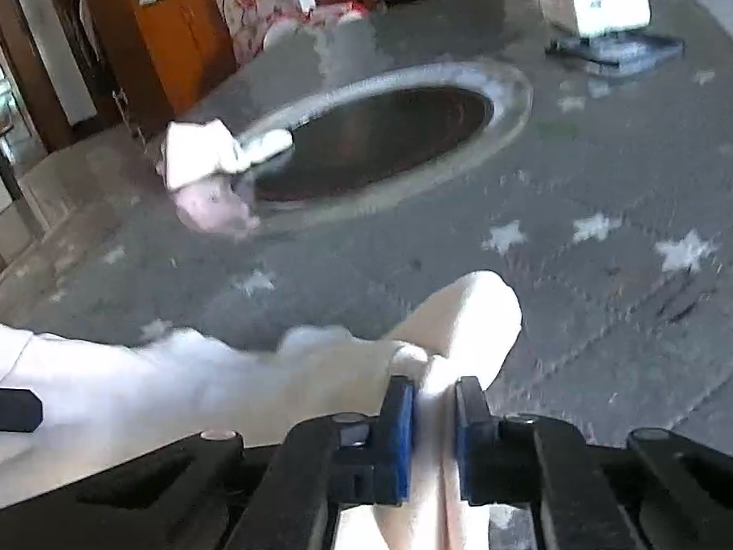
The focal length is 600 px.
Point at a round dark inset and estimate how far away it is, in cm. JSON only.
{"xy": [353, 145], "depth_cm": 48.2}
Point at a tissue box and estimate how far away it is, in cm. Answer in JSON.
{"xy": [594, 7], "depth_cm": 54.9}
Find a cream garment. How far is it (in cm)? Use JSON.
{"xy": [112, 403], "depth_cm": 19.7}
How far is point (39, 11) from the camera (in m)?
3.70
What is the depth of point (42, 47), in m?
3.88
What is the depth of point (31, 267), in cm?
46.4
